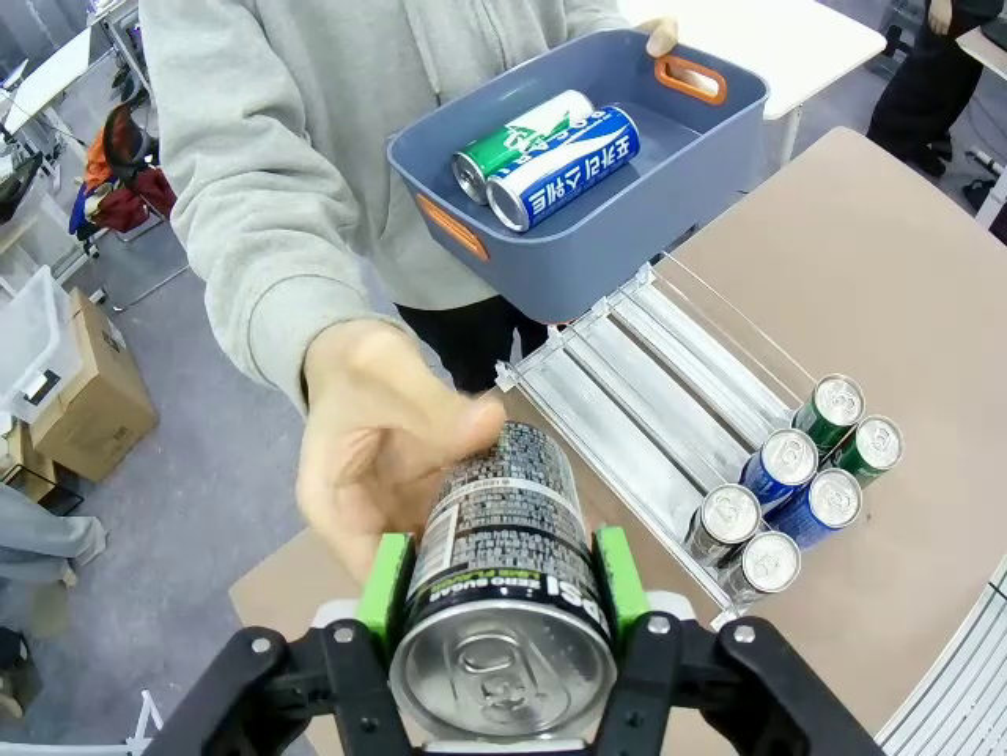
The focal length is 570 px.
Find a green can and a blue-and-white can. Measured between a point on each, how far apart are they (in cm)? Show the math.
Green can: at (474, 164), depth ≈ 43.9 cm
Blue-and-white can: at (564, 164), depth ≈ 42.2 cm
Offset in the image plane ≈ 7.2 cm
Depth offset = 43.9 - 42.2 = 1.7 cm
Total distance = sqrt(offset in the image plane^2 + depth offset^2) = sqrt(7.2^2 + 1.7^2) = 7.4 cm
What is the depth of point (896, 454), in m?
0.418
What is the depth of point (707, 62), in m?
0.423
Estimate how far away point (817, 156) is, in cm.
76.8
